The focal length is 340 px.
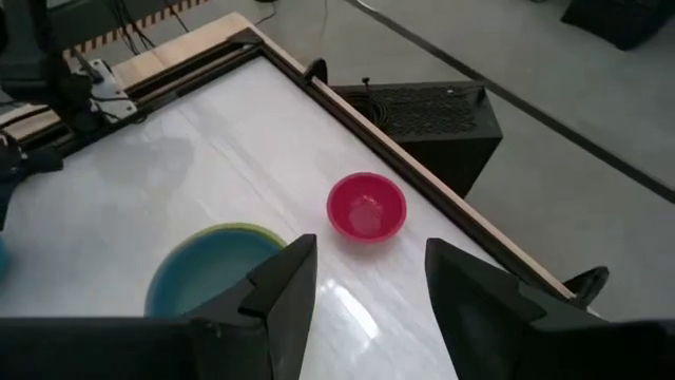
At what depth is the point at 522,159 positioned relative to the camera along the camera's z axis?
1.656m

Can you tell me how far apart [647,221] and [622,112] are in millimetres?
685

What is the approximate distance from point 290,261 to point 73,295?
0.571m

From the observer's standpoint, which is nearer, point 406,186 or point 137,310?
point 137,310

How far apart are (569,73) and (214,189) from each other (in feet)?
7.343

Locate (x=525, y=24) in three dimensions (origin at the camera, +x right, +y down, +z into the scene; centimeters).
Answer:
(127.2, -113.5, 230.2)

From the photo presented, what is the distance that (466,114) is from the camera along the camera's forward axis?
97.4 centimetres

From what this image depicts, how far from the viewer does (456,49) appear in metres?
2.148

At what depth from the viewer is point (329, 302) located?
1.596 ft

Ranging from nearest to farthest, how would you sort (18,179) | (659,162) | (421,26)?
(18,179) < (659,162) < (421,26)

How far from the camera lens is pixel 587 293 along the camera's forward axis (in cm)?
45.2

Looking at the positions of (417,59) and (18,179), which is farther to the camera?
(417,59)

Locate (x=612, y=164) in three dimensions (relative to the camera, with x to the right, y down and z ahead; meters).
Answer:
(1.324, -0.133, 1.637)

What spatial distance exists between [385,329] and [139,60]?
798 mm

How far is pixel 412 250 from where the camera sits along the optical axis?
0.528 meters

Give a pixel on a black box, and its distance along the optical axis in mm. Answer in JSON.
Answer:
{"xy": [428, 111], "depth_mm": 981}

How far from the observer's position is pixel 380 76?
77.29 inches

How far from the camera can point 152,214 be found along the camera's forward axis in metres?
0.570
